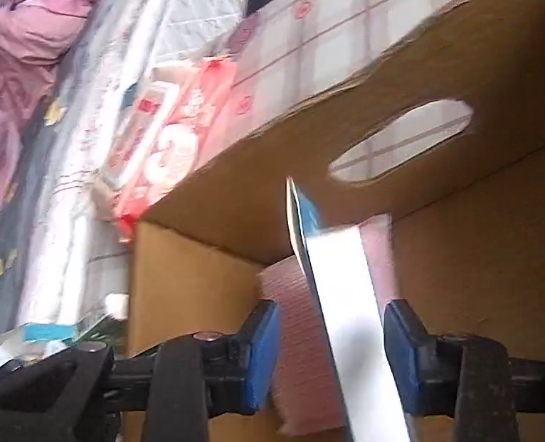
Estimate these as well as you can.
Operator: From where this photo was taken, how far away is the spot at (x=521, y=28)?
1: 0.191 m
2: 0.343 m
Robot: 1
Operator: From where this photo was taken, how far away is the spot at (x=543, y=286)?
1: 0.106 m
2: 0.451 m
3: 0.219 m
4: 0.927 m
Robot: 3
Operator: From where this photo was taken, how far away is the spot at (x=524, y=345)?
1: 0.304 m
2: 0.425 m
3: 0.596 m
4: 0.217 m
Robot: 4
Operator: From where this photo was taken, how far away is the spot at (x=102, y=259)?
1: 0.574 m
2: 1.669 m
3: 0.979 m
Robot: 1
Operator: From where this photo was taken, how far away is the spot at (x=32, y=261)?
1: 0.938 m
2: 0.404 m
3: 0.616 m
4: 1.429 m
Robot: 3
Operator: From where this photo was taken, how far away is the spot at (x=528, y=3)?
1: 0.180 m
2: 0.086 m
Robot: 1
